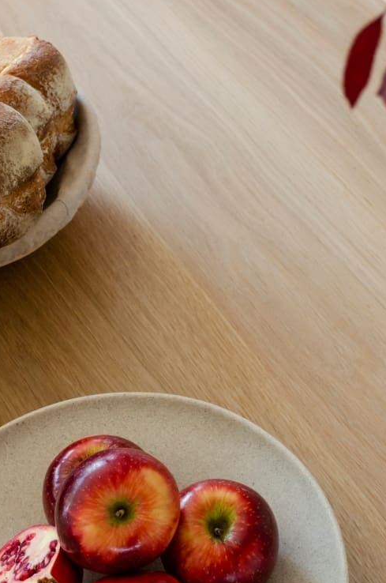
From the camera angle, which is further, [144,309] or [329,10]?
[329,10]

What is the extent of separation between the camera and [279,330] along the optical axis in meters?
0.93

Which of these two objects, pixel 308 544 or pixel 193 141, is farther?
pixel 193 141

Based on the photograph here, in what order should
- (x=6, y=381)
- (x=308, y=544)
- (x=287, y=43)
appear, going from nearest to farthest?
(x=308, y=544)
(x=6, y=381)
(x=287, y=43)

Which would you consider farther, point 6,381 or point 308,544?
point 6,381

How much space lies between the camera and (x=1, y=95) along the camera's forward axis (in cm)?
93

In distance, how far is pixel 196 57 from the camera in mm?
1141

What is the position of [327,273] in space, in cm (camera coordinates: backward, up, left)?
(-96, 2, -11)

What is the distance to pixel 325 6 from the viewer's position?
3.85ft

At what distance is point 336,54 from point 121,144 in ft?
0.77

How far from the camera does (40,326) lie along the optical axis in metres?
0.95

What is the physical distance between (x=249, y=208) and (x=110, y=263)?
0.13m

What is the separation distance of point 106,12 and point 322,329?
461 millimetres

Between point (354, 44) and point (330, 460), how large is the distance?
1.55 feet

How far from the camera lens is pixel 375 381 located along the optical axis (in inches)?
35.1

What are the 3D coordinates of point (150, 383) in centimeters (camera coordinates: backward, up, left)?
(-90, -7, 3)

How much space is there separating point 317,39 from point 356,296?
0.32 metres

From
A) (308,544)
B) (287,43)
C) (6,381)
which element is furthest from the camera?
(287,43)

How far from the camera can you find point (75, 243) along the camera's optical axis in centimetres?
101

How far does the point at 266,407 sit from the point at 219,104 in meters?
0.34

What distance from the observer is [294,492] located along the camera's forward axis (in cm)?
78

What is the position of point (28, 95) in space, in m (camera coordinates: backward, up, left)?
(-0.93, 0.16, 0.13)

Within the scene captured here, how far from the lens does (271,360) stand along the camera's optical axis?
91 centimetres
